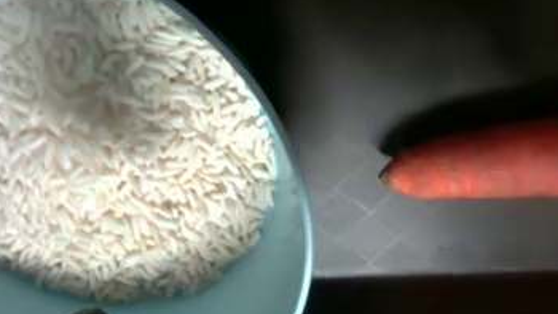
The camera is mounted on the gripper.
**How far do you reckon the spot at (150,88) is from the spot at (32,166)? Answer in cm.**
4.0

**Tell me the distance from the camera to the spot at (318,101). Answer in cm.**
14.6

**What's the depth of the spot at (152,90) in this frame? Answer in cm.**
13.6

**Guess how far the spot at (389,31) is from the lens. Answer in cm.**
13.6

**Report the depth value at the spot at (150,88). Answer in cm.**
13.6

